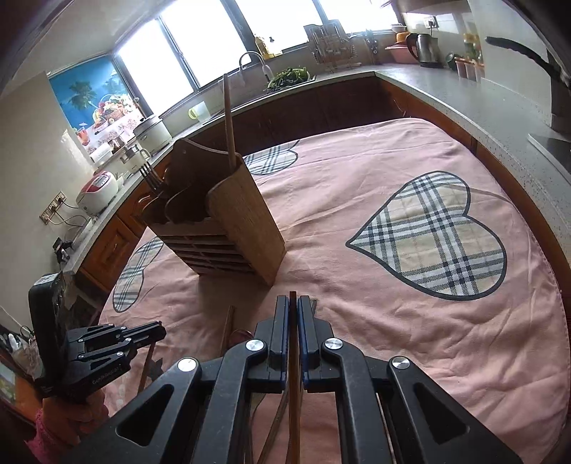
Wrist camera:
the fork near (152,180) z-depth ... 0.251 meters
camera depth of point (417,298) ... 0.185 meters
line length point (280,74) to the fork near (152,180) ... 1.465 meters
lens-to-point (120,186) distance ... 1.152 meters
line length point (125,228) to point (310,124) ... 1.242 meters
camera-to-point (327,418) distance ... 0.143 meters
